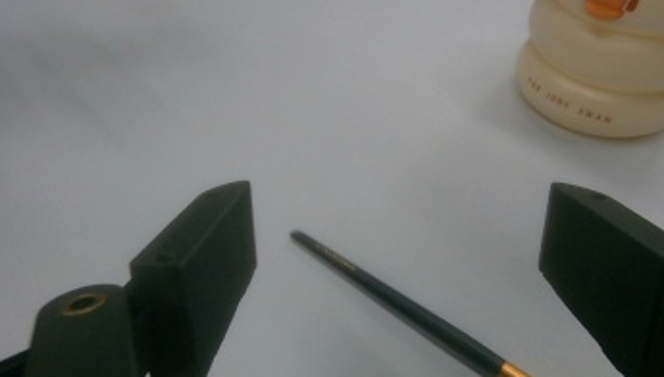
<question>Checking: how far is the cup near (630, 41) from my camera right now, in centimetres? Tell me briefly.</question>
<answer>Around 19.1 cm.</answer>
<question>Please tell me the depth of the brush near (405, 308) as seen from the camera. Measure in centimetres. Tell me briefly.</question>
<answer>17.9 cm, roughly.</answer>
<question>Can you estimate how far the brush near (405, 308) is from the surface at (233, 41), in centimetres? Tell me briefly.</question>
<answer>roughly 25.5 cm</answer>
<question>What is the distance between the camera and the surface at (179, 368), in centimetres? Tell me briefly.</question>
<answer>Close to 7.0 cm.</answer>
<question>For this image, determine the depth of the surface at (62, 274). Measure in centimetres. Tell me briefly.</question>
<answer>About 20.5 cm.</answer>
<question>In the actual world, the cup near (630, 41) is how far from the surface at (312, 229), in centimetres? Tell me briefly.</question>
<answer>My estimate is 18.1 cm.</answer>
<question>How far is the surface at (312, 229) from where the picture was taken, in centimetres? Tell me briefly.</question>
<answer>I'd estimate 21.1 cm.</answer>
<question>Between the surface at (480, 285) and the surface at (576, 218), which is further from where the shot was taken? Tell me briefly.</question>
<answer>That would be the surface at (480, 285).</answer>
